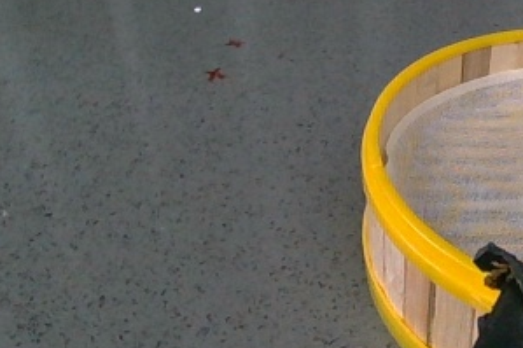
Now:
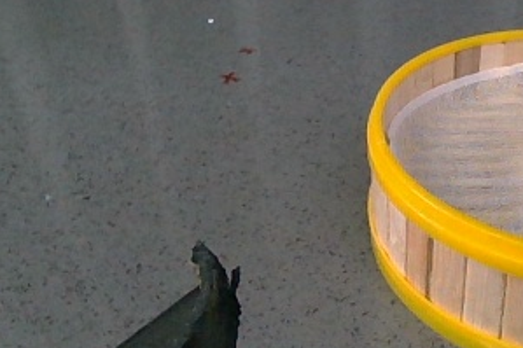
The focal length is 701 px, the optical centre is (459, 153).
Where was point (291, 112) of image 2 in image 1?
[280, 115]
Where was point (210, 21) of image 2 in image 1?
[197, 10]
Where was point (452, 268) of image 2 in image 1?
[457, 318]
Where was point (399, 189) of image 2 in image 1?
[396, 223]
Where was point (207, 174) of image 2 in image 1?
[184, 187]
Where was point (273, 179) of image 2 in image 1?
[258, 194]
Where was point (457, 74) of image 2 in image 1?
[464, 78]
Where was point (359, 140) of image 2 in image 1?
[354, 150]
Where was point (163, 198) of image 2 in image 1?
[134, 216]
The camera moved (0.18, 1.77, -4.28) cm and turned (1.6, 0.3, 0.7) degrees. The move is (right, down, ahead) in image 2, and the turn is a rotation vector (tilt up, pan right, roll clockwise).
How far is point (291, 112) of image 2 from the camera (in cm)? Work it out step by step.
In image 1: (280, 115)
Lens distortion: small
Corrected for the turn = (280, 115) rotated by (-1.6, -0.3, -0.7) degrees = (276, 137)
Shift in y = 137 - 112 = 25 px
Pixels from centre = 137 - 153 = -16 px
Depth = (focal length * move down - pixels from centre * move ahead) / shift = (701 * 1.77 - (-16) * (-4.28)) / 25 = (1240.77 - 68.48) / 25 = 1172.29 / 25 = 46.9 cm
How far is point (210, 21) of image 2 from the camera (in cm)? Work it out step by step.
In image 1: (197, 10)
Lens distortion: small
Corrected for the turn = (197, 10) rotated by (-1.6, -0.3, -0.7) degrees = (193, 33)
Shift in x = 193 - 210 = -17 px
Pixels from centre = 193 - 459 = -266 px
Depth = (focal length * move right - pixels from centre * move ahead) / shift = (701 * 0.18 - (-266) * (-4.28)) / (-17) = (126.18 - 1138.48) / (-17) = -1012.3 / (-17) = 59.5 cm
